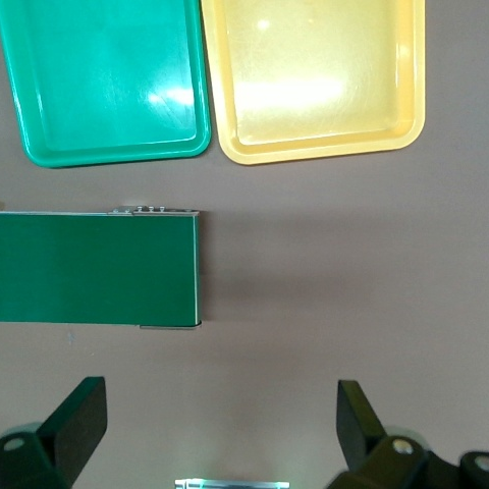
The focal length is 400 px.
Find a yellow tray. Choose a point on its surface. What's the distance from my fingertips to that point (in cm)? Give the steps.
Where the fingertips would meet: at (225, 389), depth: about 16.4 cm
Yellow tray: at (315, 71), depth: about 51.2 cm
Forward = object depth - fingertip depth = 51.2 - 16.4 = 34.8 cm
Right of the fingertips: about 9.4 cm
Down from the fingertips: about -28.7 cm
Straight-line distance = sqrt(forward^2 + right^2 + down^2) = sqrt(34.8^2 + 9.4^2 + (-28.7)^2) = 46.1 cm
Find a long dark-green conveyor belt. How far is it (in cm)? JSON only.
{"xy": [55, 265], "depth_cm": 51.5}
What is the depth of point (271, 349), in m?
0.61
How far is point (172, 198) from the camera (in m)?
0.56
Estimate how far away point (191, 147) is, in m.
0.52
